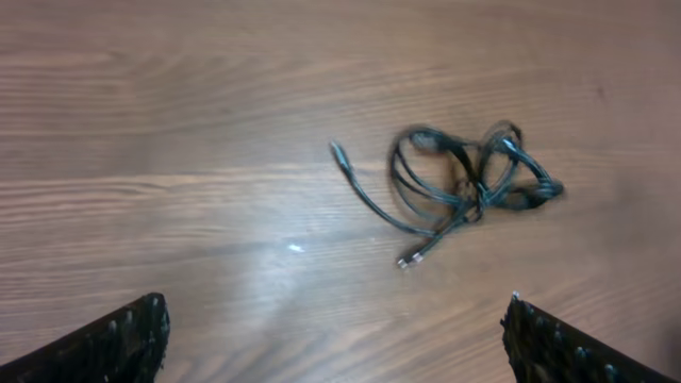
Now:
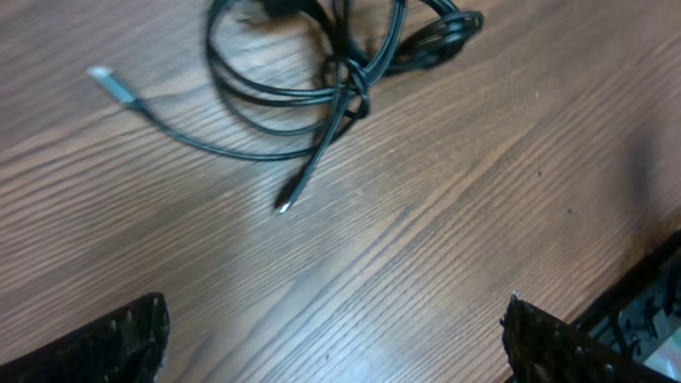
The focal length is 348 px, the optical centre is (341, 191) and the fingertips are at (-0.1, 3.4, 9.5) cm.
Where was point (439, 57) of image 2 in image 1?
[529, 204]
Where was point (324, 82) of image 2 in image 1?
[454, 193]
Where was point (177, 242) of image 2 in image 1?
[331, 256]
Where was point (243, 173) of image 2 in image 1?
[385, 230]
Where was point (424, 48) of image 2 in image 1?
[525, 192]
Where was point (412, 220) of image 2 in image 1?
[485, 312]
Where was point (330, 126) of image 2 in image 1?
[452, 219]
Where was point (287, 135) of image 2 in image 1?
[419, 217]
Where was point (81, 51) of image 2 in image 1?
[328, 130]
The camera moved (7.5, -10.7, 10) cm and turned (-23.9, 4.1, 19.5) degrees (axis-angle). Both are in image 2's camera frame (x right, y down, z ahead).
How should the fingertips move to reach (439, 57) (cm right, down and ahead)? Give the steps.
Match in image 1: (529, 204)
Lens distortion: small
Corrected for the turn = (529, 204) rotated by (23.9, -4.1, -19.5) degrees = (485, -10)
Disparity in y = -10 - 57 = -67 px
Pixels from centre = -10 - 191 = -201 px
Depth = (focal length · move down - pixels from centre · move ahead) / disparity = (348 · (-10.7) - (-201) · 10) / (-67) = (-3723.6 - (-2010)) / (-67) = -1713.6 / (-67) = 25.6 cm
Right of the camera = (x - centre x) · depth / focal length = (439 - 341) · 25.6 / 348 = 7.2 cm
Down from the camera = (y - centre y) · depth / focal length = (57 - 191) · 25.6 / 348 = -9.9 cm
Offset = (right, down, depth) - fingertips = (7.2, -9.9, 25.6) - (-0.1, 3.4, 9.5) = (7.3, -13.3, 16.1) cm
Would closing now pinch that exact spot? no
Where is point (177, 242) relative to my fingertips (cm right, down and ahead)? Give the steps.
Match in image 1: (331, 256)
Lens distortion: small
Corrected for the turn = (331, 256) rotated by (23.9, -4.1, -19.5) degrees = (303, 115)
Disparity in y = 115 - 242 = -127 px
Pixels from centre = 115 - 191 = -76 px
Depth = (focal length · move down - pixels from centre · move ahead) / disparity = (348 · (-10.7) - (-76) · 10) / (-127) = (-3723.6 - (-760)) / (-127) = -2963.6 / (-127) = 23.3 cm
Right of the camera = (x - centre x) · depth / focal length = (177 - 341) · 23.3 / 348 = -11.0 cm
Down from the camera = (y - centre y) · depth / focal length = (242 - 191) · 23.3 / 348 = 3.4 cm
Offset = (right, down, depth) - fingertips = (-11.0, 3.4, 23.3) - (-0.1, 3.4, 9.5) = (-10.9, 0.0, 13.8) cm
Would closing now pinch that exact spot? no
